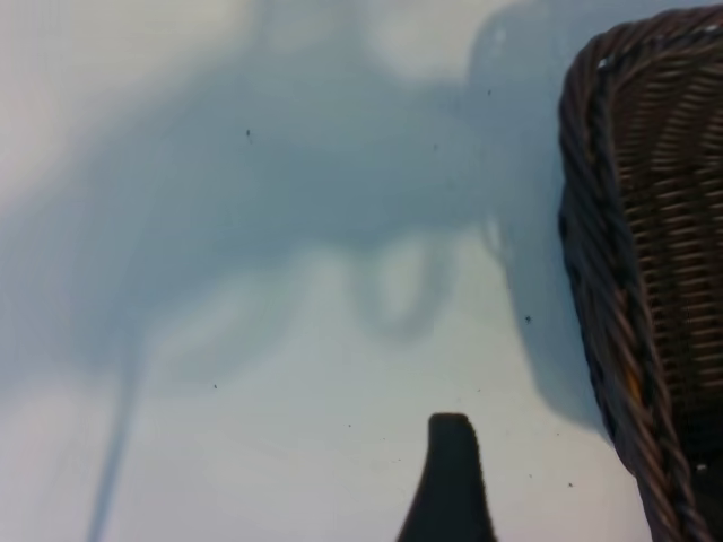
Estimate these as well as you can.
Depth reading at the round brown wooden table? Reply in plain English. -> There isn't a round brown wooden table in this view.
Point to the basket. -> (649, 225)
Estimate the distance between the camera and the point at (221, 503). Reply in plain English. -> The camera sees the point at (221, 503) at a depth of 246 millimeters.
